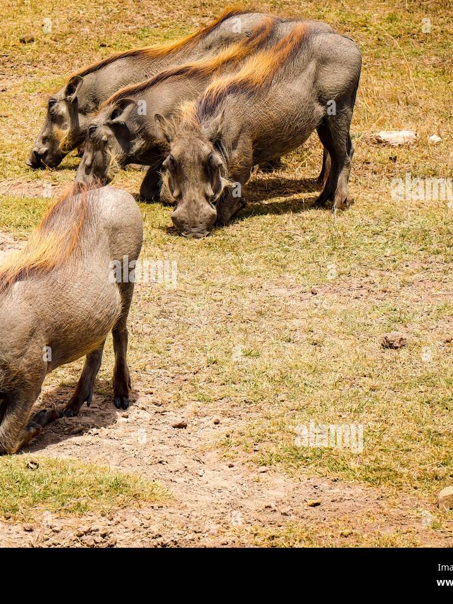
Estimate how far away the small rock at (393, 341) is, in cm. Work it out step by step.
Endpoints: (381, 340), (407, 340)
Actual span ~ 19.5 cm
Span in pixels = 407 - 381 = 26 px
Focal length ~ 1870 px
Distance = focal length * actual span / span in pixels = 1870 * 19.5 / 26 = 1402.5 cm
